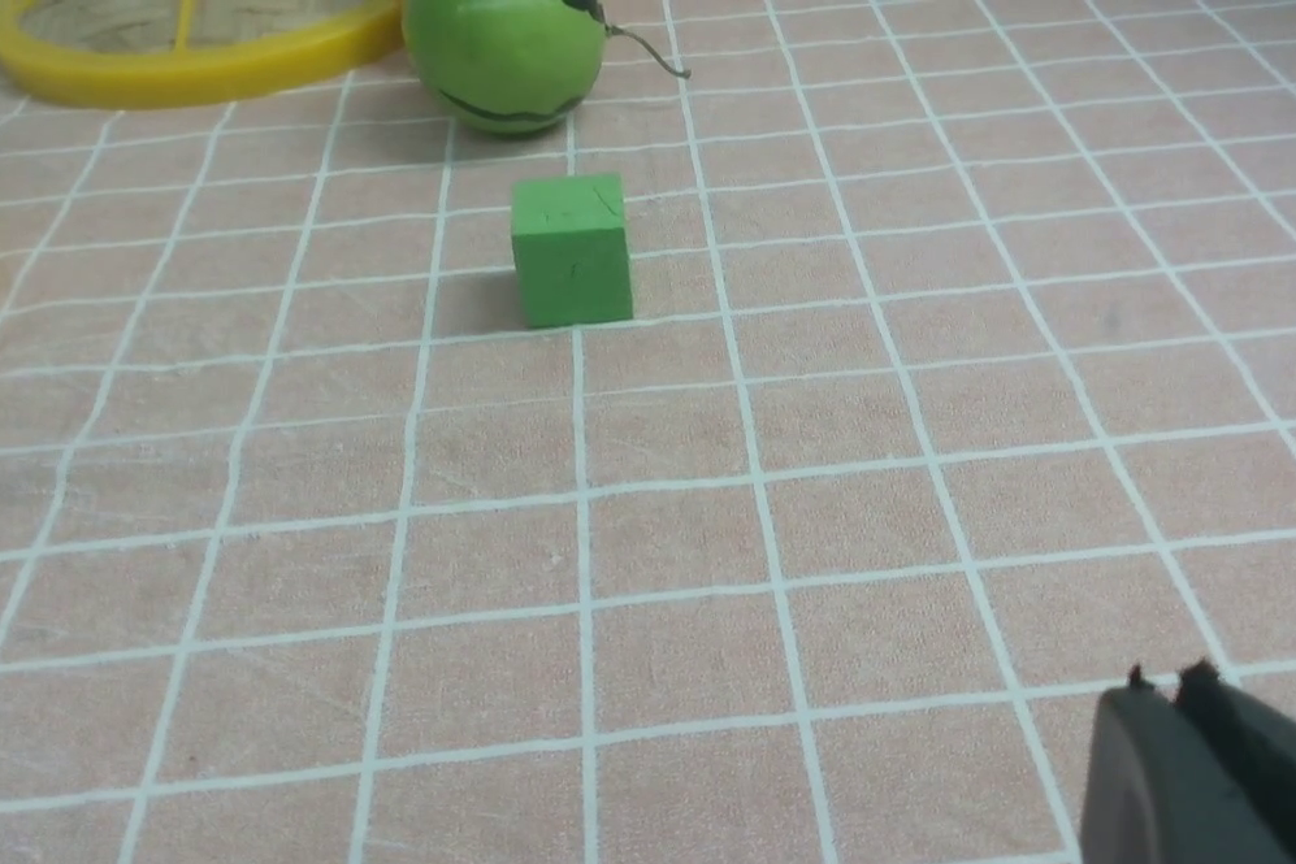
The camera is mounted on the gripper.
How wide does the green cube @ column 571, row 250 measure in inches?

1.4 inches

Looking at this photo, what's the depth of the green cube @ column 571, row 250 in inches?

14.2 inches

